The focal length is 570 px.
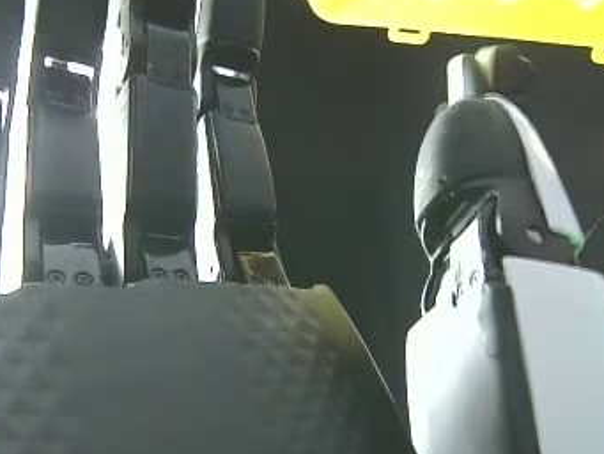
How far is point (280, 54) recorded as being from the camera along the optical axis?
1.993ft

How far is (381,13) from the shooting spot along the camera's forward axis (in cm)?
36.6

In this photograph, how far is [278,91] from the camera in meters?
0.619

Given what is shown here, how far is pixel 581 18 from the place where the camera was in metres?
0.326
